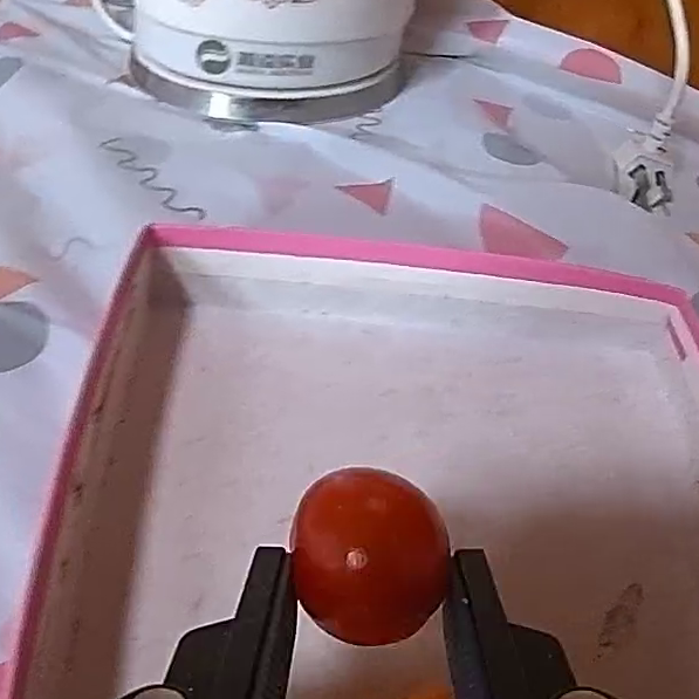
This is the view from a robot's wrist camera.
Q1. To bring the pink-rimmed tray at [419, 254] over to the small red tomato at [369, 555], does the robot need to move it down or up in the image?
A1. Down.

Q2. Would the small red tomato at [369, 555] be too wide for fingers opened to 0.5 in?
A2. Yes.

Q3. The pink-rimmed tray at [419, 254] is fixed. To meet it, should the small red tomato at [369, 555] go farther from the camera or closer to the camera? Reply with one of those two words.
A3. Farther.

